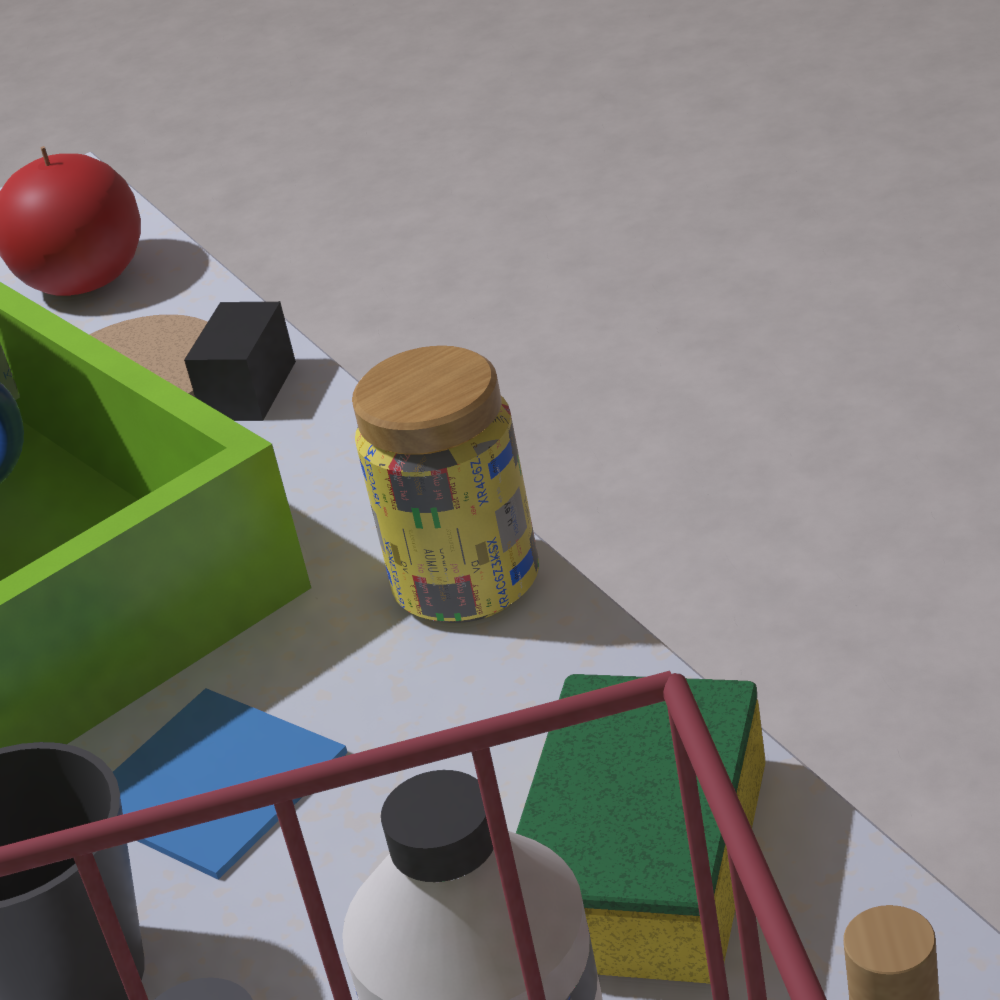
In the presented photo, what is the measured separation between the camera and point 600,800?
0.73 m

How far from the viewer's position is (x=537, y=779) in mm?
743

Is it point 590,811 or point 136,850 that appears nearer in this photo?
point 590,811

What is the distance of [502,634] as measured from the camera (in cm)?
87.1

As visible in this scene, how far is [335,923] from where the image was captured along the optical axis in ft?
2.49

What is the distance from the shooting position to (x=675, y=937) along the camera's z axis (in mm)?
697

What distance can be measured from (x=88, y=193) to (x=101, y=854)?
50.5 centimetres

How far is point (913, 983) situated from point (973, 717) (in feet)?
4.19

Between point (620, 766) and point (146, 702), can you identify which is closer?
point (620, 766)

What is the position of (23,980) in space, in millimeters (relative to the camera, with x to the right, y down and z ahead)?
(-156, 157, 709)

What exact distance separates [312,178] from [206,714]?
2068mm

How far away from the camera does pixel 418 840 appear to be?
58.1 cm

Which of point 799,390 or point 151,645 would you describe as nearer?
point 151,645

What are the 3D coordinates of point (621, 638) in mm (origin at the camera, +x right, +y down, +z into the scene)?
(48, 55, 857)

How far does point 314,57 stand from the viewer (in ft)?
10.39

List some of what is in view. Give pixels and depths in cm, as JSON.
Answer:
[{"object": "block", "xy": [241, 359], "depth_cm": 100.8}, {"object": "tile", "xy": [211, 761], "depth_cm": 83.2}]

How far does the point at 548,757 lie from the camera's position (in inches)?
29.58

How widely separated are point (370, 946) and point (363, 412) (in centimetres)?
28.1
